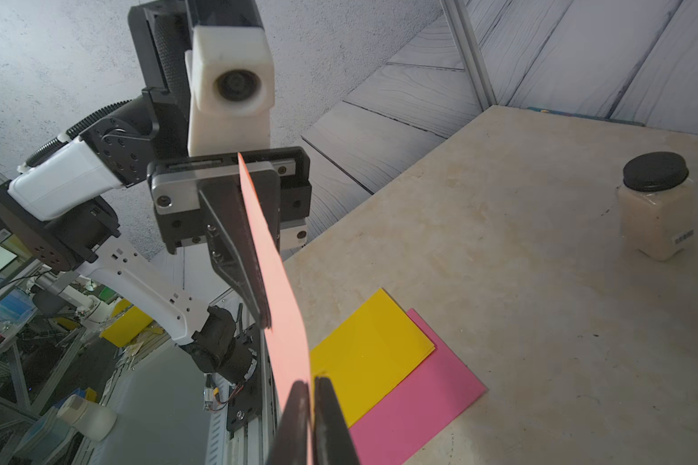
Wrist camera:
Say the spice jar is blown leftward. Does it drift toward the middle or the edge of the image?
Answer: the middle
Which side should I shove the spice jar from, right or left, so it slides out of the frame across the more distant side edge?
Answer: right
